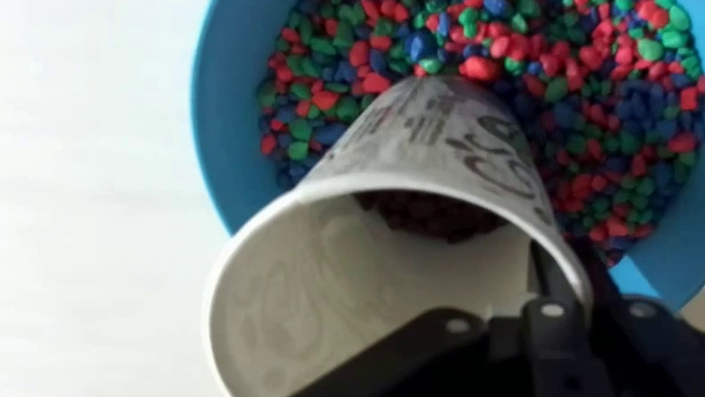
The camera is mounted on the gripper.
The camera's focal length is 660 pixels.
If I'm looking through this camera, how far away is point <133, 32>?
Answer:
Point <133, 32> sits about 287 millimeters away.
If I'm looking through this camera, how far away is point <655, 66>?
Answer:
Point <655, 66> sits about 191 millimeters away.
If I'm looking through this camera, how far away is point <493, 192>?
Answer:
Point <493, 192> sits about 139 millimeters away.
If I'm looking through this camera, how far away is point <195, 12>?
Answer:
Point <195, 12> sits about 275 millimeters away.
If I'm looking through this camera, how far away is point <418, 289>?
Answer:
Point <418, 289> sits about 233 millimeters away.
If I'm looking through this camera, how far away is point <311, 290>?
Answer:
Point <311, 290> sits about 200 millimeters away.
